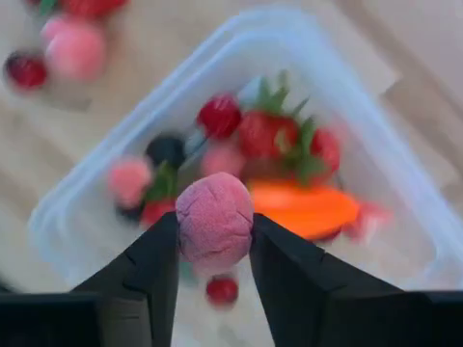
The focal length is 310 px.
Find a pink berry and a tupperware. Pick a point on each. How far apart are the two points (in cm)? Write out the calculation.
Pink berry: pixel (214, 221), depth ~ 9.5 cm
Tupperware: pixel (405, 217), depth ~ 20.8 cm
Gap in the image plane ~ 13.7 cm
Depth gap = 20.8 - 9.5 = 11.3 cm
Straight-line distance = sqrt(gap in the image plane**2 + depth gap**2) = sqrt(13.7**2 + 11.3**2) = 17.8 cm
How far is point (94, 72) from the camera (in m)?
0.182
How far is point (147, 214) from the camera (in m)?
0.183
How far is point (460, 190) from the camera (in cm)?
19.7
